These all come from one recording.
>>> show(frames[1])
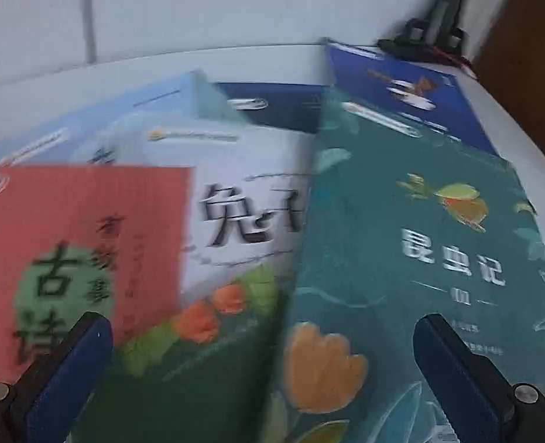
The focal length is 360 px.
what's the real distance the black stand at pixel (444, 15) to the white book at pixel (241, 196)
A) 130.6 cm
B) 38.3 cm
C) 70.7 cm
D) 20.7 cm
B
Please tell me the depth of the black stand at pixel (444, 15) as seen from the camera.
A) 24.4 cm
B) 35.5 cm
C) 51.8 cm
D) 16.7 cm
B
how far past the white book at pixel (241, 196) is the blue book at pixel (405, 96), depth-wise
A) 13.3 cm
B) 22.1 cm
A
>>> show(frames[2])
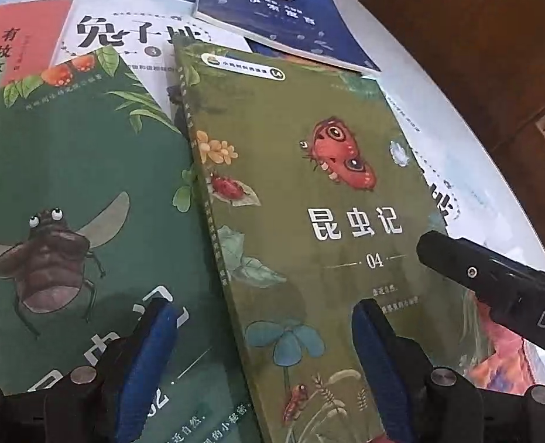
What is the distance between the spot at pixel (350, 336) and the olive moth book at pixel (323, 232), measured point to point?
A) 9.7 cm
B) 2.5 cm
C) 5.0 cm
C
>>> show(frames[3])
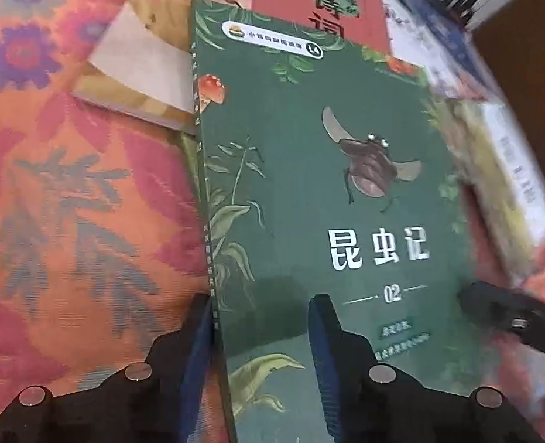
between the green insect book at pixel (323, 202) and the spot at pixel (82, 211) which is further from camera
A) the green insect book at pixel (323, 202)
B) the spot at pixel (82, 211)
A
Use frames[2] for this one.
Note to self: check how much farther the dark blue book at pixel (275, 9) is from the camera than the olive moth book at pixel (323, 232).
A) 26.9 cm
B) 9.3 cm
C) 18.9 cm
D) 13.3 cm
D
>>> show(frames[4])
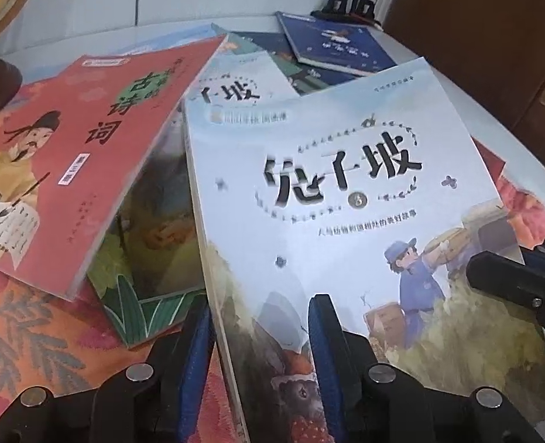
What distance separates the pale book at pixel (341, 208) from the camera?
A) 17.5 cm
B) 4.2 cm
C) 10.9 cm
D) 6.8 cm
A
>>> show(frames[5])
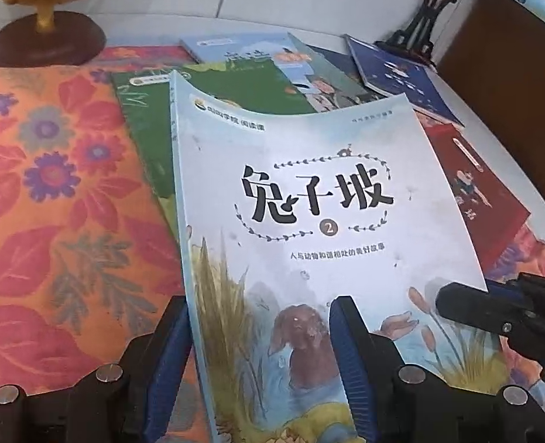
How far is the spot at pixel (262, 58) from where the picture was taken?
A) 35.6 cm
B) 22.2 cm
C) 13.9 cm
A
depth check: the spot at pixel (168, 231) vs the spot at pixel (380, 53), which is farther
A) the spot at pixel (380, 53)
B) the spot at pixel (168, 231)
A
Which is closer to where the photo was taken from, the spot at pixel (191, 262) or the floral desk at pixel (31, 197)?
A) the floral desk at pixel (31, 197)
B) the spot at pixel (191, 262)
B
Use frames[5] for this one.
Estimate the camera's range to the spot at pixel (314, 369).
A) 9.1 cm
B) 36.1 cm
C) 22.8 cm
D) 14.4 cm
D
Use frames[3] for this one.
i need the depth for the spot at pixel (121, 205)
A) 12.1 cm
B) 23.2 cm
A
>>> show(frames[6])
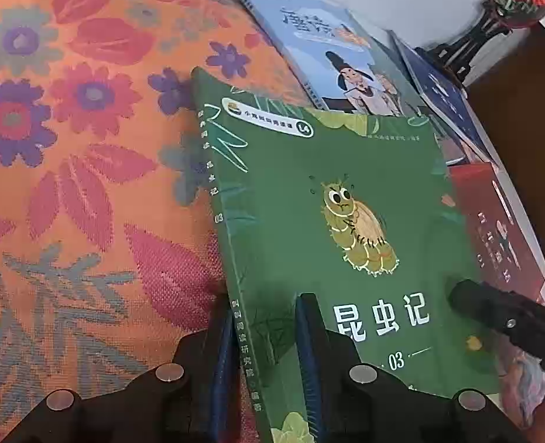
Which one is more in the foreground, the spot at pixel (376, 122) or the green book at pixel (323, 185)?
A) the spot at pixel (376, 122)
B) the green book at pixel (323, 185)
B
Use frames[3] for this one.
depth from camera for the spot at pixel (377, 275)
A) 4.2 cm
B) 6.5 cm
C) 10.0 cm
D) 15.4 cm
D
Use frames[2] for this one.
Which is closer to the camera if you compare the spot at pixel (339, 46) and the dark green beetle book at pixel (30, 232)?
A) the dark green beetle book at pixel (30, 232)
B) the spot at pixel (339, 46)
A
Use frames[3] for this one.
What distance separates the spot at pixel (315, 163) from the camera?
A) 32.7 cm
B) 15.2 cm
B
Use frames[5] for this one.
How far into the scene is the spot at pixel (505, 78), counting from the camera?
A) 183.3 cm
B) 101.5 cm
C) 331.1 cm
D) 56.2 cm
D
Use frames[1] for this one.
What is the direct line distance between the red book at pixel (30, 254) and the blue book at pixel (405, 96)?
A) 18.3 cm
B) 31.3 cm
B
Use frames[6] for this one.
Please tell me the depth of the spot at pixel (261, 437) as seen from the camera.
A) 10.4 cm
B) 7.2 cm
A
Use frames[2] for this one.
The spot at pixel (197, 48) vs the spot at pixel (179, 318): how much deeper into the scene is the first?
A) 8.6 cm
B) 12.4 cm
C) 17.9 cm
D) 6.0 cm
D
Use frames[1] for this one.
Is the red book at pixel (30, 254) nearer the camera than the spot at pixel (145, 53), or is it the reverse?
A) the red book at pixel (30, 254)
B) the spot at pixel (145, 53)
A
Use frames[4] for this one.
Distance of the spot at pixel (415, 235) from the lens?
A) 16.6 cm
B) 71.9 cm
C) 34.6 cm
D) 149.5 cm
A
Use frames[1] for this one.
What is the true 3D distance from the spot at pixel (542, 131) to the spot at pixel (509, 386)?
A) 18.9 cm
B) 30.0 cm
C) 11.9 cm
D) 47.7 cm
D
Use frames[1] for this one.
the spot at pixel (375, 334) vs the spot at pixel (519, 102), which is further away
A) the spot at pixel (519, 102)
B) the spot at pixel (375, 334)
A
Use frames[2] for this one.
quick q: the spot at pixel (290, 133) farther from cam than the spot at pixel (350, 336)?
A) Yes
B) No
A
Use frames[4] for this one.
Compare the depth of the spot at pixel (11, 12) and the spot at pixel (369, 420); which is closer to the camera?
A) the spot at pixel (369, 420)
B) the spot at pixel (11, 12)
A
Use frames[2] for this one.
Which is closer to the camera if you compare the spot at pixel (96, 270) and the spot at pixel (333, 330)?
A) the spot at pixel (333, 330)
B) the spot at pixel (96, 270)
B
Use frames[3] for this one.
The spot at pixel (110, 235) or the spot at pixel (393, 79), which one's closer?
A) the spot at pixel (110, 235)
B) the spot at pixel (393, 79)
A
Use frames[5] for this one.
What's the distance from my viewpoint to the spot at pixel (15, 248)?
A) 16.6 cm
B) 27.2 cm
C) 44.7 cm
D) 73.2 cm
A
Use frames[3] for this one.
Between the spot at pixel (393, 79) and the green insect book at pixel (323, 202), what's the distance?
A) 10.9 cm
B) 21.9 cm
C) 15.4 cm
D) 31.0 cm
A
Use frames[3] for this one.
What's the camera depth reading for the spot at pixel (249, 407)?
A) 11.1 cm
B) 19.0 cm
A
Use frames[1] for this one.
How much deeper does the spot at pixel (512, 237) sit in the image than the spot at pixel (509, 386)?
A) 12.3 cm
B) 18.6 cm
A
